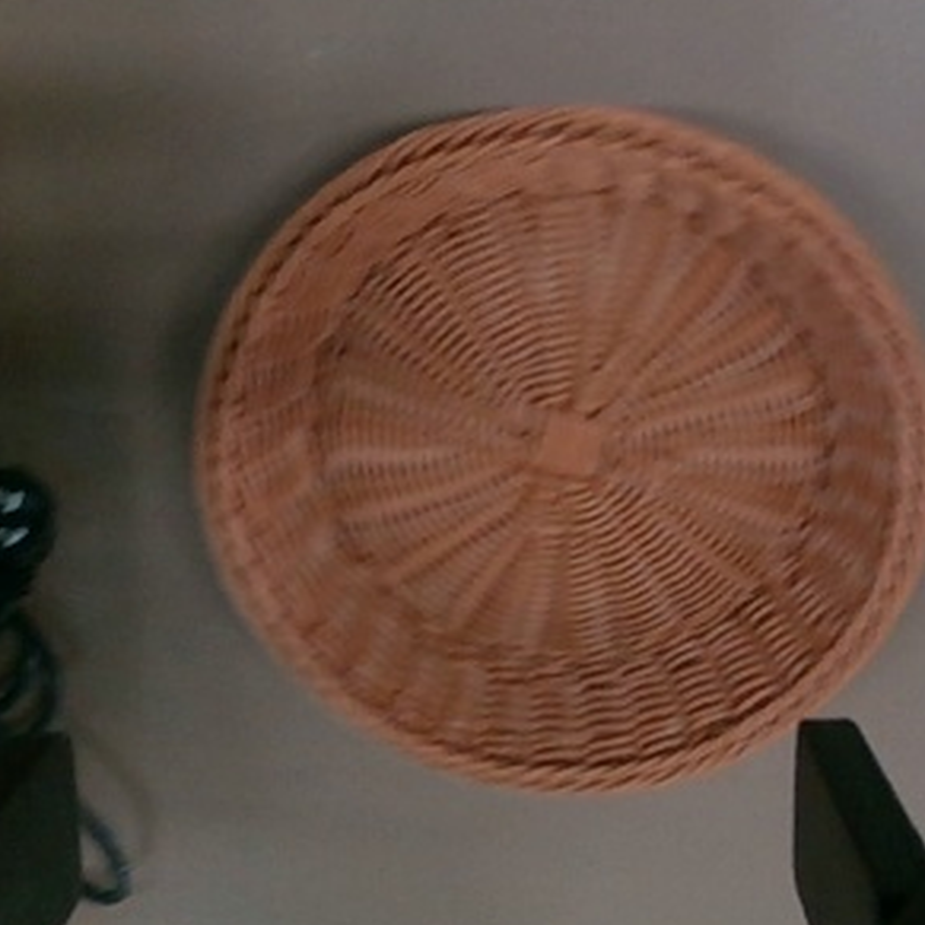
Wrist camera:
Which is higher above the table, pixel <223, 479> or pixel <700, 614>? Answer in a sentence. The one that's higher is pixel <223, 479>.
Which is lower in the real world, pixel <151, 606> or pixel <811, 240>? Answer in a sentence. The one that's lower is pixel <151, 606>.
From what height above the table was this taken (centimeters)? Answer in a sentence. The camera is 50.2cm above the table.
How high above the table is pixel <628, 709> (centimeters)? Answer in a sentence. Pixel <628, 709> is 3.4cm above the table.
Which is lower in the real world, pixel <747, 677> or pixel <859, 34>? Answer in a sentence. The one that's lower is pixel <859, 34>.
